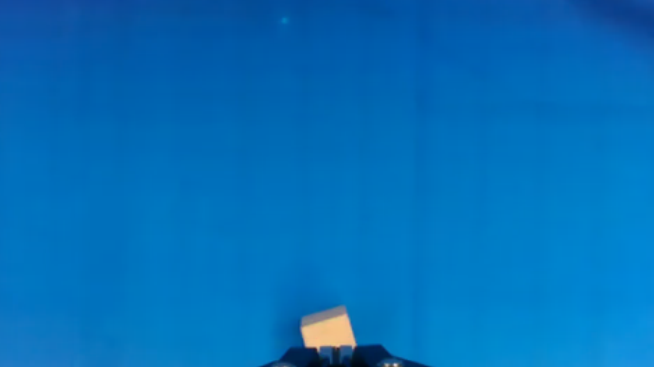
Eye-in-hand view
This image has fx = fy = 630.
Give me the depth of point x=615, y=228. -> That's 42.8 cm.
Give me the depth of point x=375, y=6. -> That's 41.9 cm.
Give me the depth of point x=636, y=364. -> That's 43.1 cm.
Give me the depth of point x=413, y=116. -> That's 42.2 cm.
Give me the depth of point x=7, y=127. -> That's 41.3 cm.
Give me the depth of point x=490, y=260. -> That's 42.6 cm.
